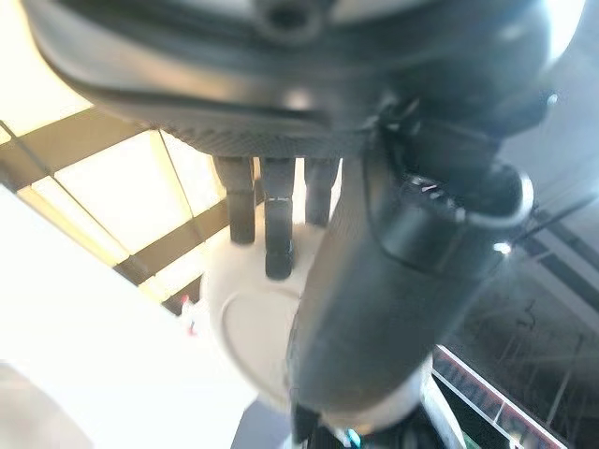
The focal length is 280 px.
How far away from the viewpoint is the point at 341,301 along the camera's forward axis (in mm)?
75

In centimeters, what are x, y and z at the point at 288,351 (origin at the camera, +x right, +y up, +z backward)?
(-1.0, -5.0, -12.6)

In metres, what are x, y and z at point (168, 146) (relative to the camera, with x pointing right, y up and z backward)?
(-0.385, 0.245, -0.770)

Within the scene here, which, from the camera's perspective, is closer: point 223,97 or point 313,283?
point 223,97

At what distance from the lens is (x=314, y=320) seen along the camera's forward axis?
0.281ft

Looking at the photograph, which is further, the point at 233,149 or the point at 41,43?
the point at 233,149

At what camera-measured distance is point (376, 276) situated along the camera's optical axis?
0.213ft

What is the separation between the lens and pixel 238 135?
2.49 inches

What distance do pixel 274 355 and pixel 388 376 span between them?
0.265 feet

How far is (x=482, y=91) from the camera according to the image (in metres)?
0.048

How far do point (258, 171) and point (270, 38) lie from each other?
7.1cm

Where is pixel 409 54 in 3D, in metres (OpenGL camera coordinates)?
(0.016, 0.029, -0.046)

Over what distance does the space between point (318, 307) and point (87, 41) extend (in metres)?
0.075

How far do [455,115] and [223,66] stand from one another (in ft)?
0.137

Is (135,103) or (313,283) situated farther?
(313,283)

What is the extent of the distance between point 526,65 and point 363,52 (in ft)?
0.085

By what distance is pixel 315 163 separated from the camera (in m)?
0.115

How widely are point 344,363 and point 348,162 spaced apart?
58 mm

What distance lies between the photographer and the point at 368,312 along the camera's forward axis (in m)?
0.073

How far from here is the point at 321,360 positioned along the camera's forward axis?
0.289 ft

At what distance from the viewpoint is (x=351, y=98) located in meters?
0.052
